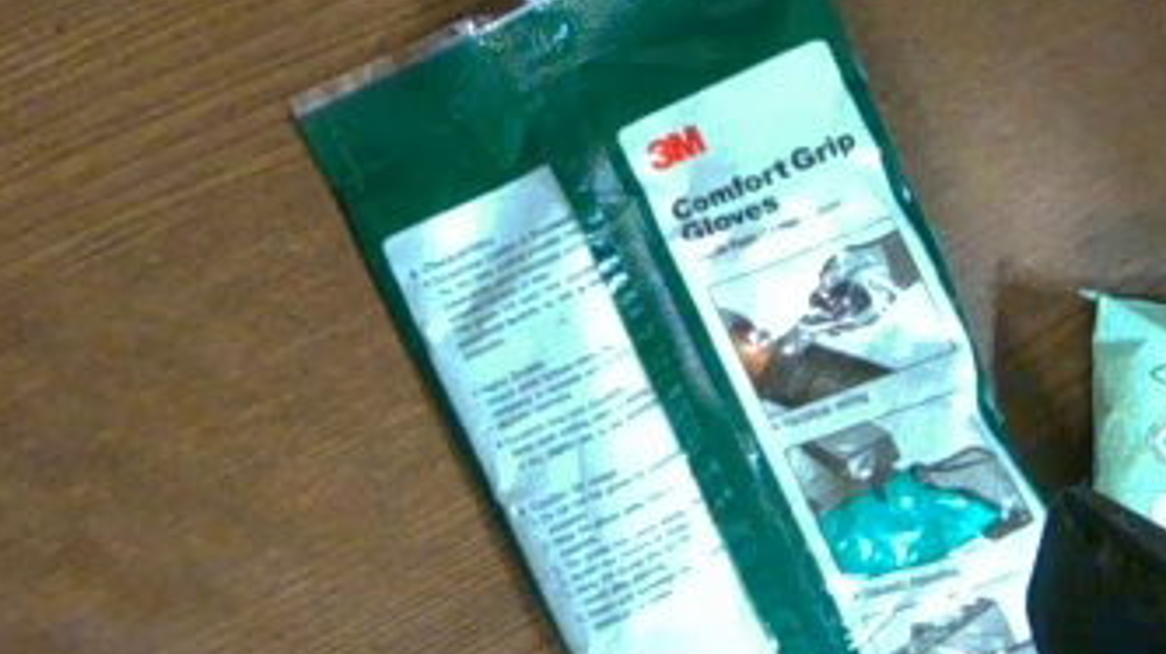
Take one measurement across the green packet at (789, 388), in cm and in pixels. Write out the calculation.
Actual size ≈ 13.1 cm
Opposite edges: (507, 523), (955, 309)
Size in the image = √((955 − 507)² + (523 − 309)²) = 496 px
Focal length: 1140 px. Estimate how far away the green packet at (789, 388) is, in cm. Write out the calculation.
Depth = focal length × actual size / size in the image = 1140 × 13.1 / 496 = 30.1 cm
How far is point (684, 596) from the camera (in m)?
0.302
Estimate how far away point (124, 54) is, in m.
0.310
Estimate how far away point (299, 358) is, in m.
0.311
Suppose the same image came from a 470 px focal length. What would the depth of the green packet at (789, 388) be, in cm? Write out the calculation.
Depth = focal length × actual size / size in the image = 470 × 13.1 / 496 = 12.4 cm
